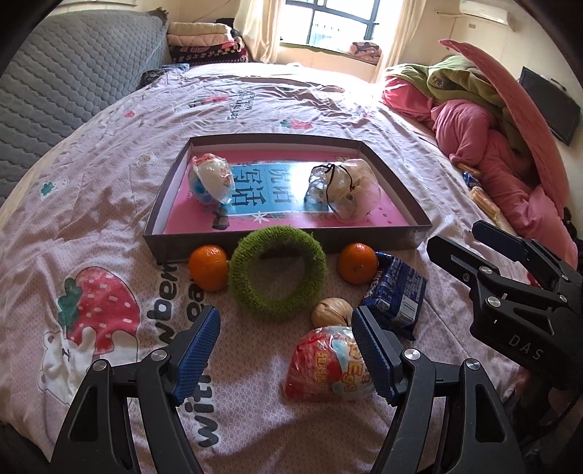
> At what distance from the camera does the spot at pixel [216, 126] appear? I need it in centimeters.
39.8 cm.
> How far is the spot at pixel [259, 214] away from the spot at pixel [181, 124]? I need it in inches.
13.1 in.
